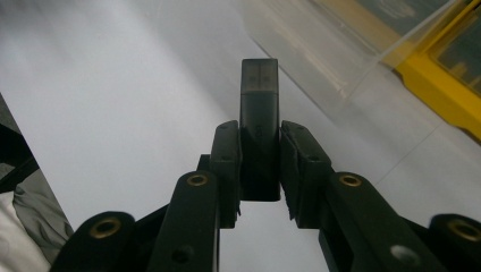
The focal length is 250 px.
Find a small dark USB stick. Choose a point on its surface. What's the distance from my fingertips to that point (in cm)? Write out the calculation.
Where the fingertips would meet: pixel (259, 150), depth ≈ 11.2 cm
Small dark USB stick: pixel (259, 85), depth ≈ 8.9 cm
Ahead = object depth - fingertip depth = 8.9 - 11.2 = -2.3 cm
Right of the fingertips ≈ -0.2 cm
Down from the fingertips ≈ -2.5 cm
Straight-line distance = √(ahead² + right² + down²) = √((-2.3)² + (-0.2)² + (-2.5)²) = 3.4 cm
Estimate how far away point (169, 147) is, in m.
0.217
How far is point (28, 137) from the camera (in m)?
0.229
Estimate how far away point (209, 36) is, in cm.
25.1
